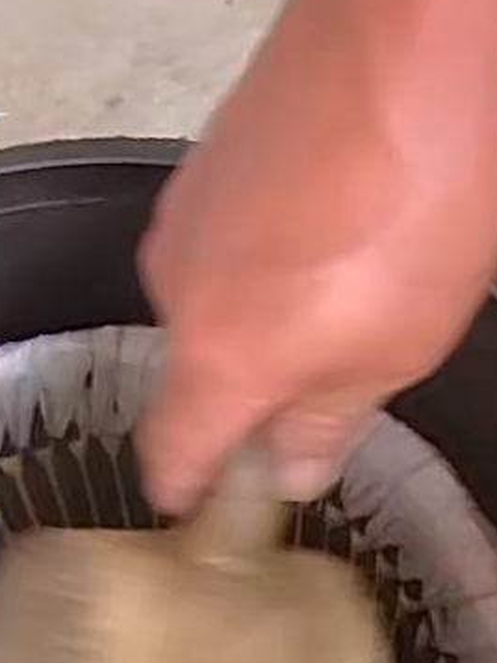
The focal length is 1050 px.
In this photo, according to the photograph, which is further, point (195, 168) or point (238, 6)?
point (238, 6)

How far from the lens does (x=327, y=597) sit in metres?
0.31

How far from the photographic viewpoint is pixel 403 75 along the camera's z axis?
0.698 feet

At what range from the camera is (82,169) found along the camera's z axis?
0.38 metres

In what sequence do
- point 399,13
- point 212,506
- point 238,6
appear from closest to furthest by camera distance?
point 399,13, point 212,506, point 238,6

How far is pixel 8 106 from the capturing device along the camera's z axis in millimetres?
1004

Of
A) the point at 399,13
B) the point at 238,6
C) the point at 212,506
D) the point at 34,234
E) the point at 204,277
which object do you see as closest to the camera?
the point at 399,13

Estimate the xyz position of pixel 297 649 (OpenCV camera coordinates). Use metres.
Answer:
(0.013, 0.086, 0.291)

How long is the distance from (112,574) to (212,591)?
3.0 cm

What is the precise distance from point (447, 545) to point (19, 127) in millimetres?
729

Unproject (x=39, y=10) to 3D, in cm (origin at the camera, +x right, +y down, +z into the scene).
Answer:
(-22.5, -34.6, 110.5)

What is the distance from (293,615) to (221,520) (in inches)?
1.34

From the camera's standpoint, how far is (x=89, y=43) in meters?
1.08

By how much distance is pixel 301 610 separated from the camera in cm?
29.7

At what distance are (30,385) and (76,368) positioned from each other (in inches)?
0.81

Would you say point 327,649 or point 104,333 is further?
point 104,333

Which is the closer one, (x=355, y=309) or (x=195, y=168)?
(x=355, y=309)

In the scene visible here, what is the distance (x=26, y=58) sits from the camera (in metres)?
1.07

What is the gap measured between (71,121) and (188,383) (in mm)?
800

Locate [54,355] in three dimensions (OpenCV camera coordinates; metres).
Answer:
(-0.077, 0.010, 0.409)

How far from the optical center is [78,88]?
3.369 ft

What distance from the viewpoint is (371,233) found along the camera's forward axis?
22.0 centimetres

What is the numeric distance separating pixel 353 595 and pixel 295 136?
0.500 feet
